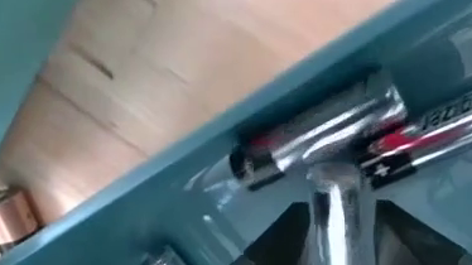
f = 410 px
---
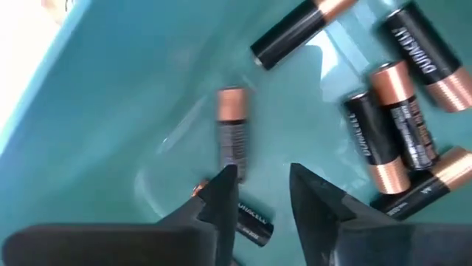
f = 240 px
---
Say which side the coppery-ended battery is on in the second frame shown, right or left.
right
